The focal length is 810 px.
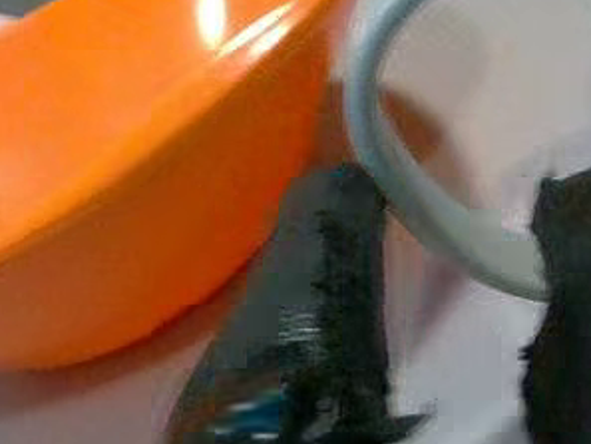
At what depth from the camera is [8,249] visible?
12.3cm

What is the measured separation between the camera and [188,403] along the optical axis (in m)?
0.070

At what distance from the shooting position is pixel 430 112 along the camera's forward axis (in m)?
0.208

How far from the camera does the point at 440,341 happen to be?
5.50 inches

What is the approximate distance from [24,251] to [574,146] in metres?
0.110

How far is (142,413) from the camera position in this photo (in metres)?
0.171

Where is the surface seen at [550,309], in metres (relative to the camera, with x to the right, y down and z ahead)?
(0.025, 0.009, 0.079)

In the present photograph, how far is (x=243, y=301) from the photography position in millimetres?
75

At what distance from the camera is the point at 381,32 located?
0.096m

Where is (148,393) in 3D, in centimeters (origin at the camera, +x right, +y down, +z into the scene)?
(-2.9, 3.4, 17.4)

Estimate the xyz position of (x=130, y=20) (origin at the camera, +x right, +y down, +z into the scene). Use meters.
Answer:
(-0.055, -0.068, 0.277)

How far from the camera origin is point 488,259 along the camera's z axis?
11.6 centimetres

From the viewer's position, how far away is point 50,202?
0.123 m
